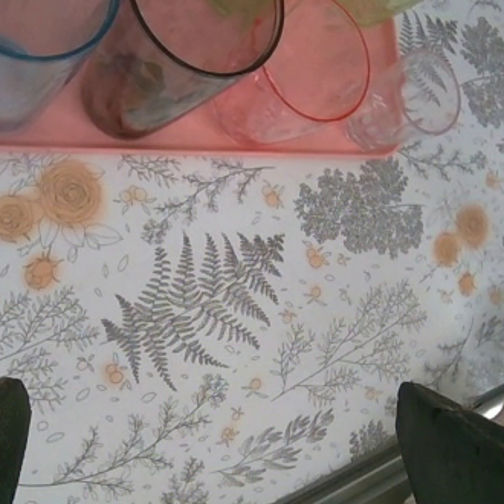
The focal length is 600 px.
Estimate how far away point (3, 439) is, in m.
0.132
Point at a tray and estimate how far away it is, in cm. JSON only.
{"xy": [63, 129], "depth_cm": 39.1}
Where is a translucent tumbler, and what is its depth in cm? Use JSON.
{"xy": [313, 80], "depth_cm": 47.2}
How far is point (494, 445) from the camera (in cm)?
9.8
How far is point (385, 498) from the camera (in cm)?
49.0
